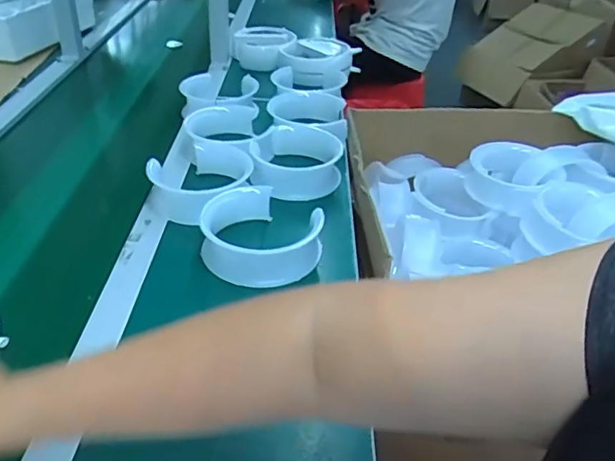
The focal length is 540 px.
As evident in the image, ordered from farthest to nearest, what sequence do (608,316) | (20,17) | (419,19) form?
1. (419,19)
2. (20,17)
3. (608,316)

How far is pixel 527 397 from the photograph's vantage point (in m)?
0.295

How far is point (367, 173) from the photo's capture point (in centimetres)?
94.5

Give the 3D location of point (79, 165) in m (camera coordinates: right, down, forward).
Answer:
(-0.721, -0.205, 1.675)

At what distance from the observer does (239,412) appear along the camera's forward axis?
35.1 cm

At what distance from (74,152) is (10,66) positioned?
0.529 m

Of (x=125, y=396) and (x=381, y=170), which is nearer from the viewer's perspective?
(x=125, y=396)

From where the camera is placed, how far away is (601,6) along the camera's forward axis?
2.264 meters

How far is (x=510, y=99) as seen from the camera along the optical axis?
235.4 cm

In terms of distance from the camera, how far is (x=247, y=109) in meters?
0.939

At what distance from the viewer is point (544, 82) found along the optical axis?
2216 mm

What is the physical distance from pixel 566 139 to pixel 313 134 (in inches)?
18.23

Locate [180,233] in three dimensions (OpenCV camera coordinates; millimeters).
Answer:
(-167, 4, 703)

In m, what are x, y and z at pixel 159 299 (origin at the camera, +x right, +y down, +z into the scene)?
(-0.185, 0.086, 0.664)

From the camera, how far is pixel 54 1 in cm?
116.5

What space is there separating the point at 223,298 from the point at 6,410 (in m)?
0.362

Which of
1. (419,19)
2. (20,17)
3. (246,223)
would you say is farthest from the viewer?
(419,19)

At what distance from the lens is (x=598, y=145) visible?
36.49 inches

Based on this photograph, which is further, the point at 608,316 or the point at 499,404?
the point at 499,404

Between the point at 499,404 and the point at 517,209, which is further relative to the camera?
the point at 517,209

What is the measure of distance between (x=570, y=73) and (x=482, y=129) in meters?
1.546

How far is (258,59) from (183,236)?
2.031ft

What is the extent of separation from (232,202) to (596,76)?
2.052 m
